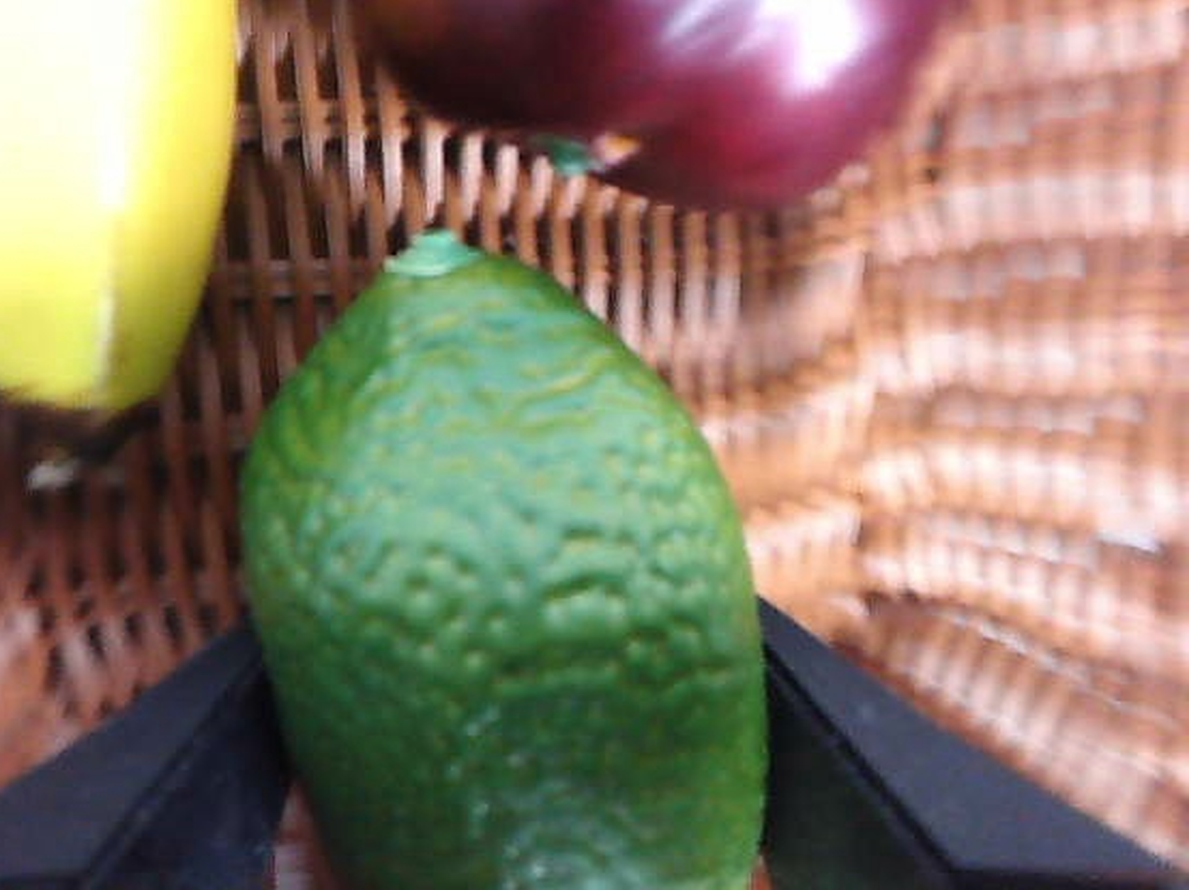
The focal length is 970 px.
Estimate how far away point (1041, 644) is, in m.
0.142
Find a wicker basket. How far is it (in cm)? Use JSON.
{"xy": [928, 363], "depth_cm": 15.2}
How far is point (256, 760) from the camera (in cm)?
10.0
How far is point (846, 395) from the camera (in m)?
0.160
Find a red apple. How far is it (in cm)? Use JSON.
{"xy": [705, 26], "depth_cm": 9.2}
